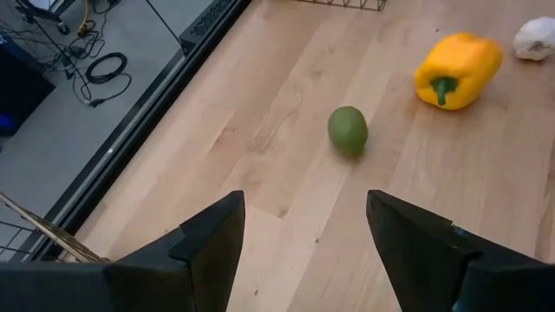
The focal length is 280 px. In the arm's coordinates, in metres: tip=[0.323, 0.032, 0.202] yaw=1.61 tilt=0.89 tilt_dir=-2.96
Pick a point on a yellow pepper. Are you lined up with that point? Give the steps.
Yellow pepper: at (455, 72)
Where the gripper would land if it went straight down: (325, 278)
Offset right in the picture: about 0.155 m
Offset up in the picture: about 0.190 m
Picture right, in the arm's axes = (cos(yaw), sin(yaw)) = (cos(1.61), sin(1.61)) = (-0.039, 0.999)
Picture up, in the arm's axes = (-sin(yaw), cos(yaw)) = (-0.999, -0.039)
Move = offset right * picture right + offset up * picture up = 0.155 * (-0.039, 0.999) + 0.190 * (-0.999, -0.039) = (-0.196, 0.147) m
Target = tip + move = (0.323, 0.032) + (-0.196, 0.147) = (0.127, 0.179) m
Length of the move = sqrt((-0.196)^2 + 0.147^2) = 0.245 m
Lined up (within 0.02 m)? 0.245 >= 0.02, so no
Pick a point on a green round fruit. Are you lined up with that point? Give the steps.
Green round fruit: at (348, 129)
Where the gripper would land if it went straight down: (325, 278)
Offset right in the picture: about 0.038 m
Offset up in the picture: about 0.150 m
Picture right, in the arm's axes = (cos(yaw), sin(yaw)) = (cos(1.61), sin(1.61)) = (-0.039, 0.999)
Picture up, in the arm's axes = (-sin(yaw), cos(yaw)) = (-0.999, -0.039)
Move = offset right * picture right + offset up * picture up = 0.038 * (-0.039, 0.999) + 0.150 * (-0.999, -0.039) = (-0.151, 0.032) m
Target = tip + move = (0.323, 0.032) + (-0.151, 0.032) = (0.172, 0.064) m
Length of the move = sqrt((-0.151)^2 + 0.032^2) = 0.154 m
Lined up (within 0.02 m)? 0.154 >= 0.02, so no
